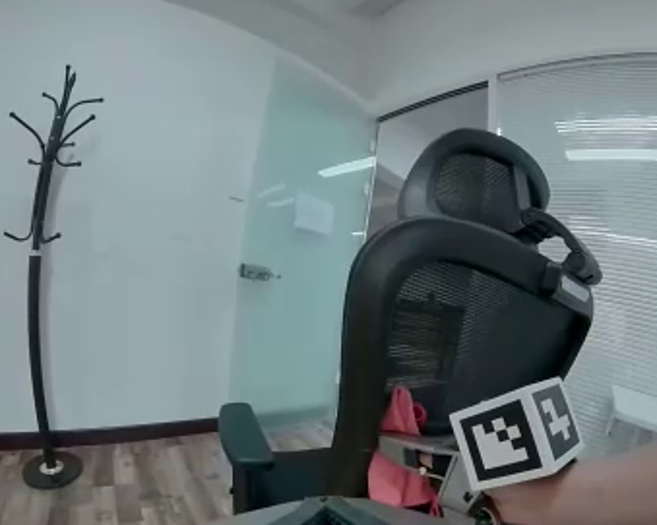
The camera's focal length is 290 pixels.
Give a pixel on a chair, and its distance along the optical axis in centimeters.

460,314, 29.9 centimetres

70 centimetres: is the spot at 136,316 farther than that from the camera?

yes

